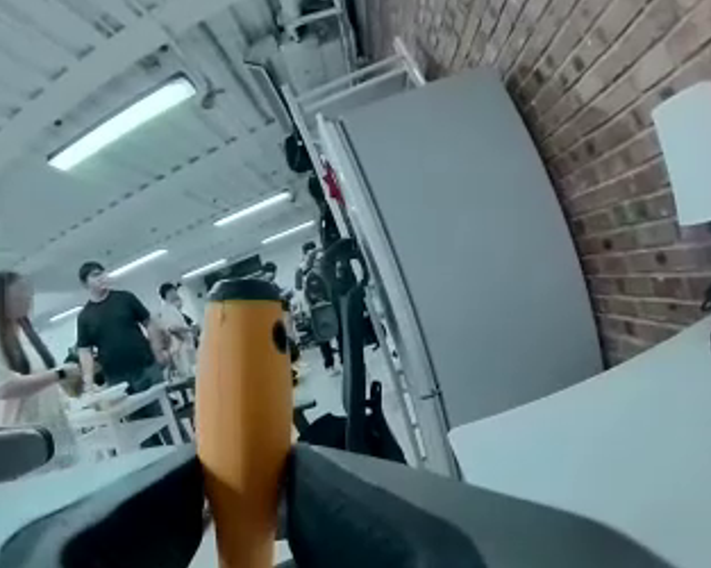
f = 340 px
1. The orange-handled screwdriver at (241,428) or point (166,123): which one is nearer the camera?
the orange-handled screwdriver at (241,428)
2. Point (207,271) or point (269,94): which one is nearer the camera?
point (269,94)
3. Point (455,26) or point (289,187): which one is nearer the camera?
point (455,26)
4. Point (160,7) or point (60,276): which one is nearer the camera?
point (160,7)
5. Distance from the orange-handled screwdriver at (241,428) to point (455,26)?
roughly 1.48 m
